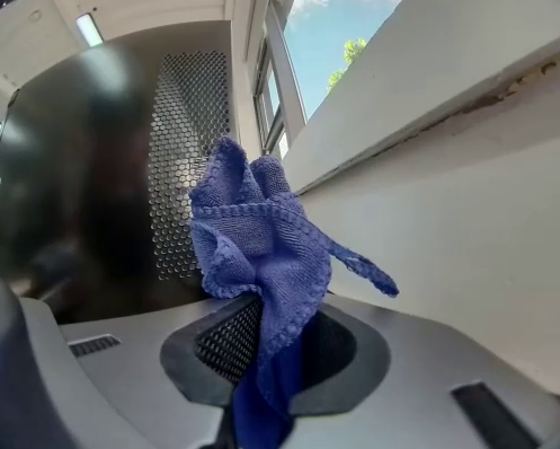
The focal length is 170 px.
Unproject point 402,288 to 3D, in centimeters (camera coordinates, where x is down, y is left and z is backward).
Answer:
(7.3, -13.4, -16.0)

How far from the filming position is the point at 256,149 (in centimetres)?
183.4

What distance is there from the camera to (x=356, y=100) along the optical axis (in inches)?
5.48

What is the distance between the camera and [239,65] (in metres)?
1.78

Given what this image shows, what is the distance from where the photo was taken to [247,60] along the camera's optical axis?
5.610 feet

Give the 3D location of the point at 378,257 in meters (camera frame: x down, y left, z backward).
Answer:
(0.044, -0.122, -0.196)

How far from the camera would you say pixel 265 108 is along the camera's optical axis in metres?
1.75

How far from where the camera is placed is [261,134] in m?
1.82

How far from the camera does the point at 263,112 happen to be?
178.0cm

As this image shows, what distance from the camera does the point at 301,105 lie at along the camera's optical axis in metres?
0.94

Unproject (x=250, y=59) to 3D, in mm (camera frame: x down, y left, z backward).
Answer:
(-2088, 374, -1561)

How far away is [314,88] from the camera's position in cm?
82.7

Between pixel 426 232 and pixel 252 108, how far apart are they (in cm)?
228.2
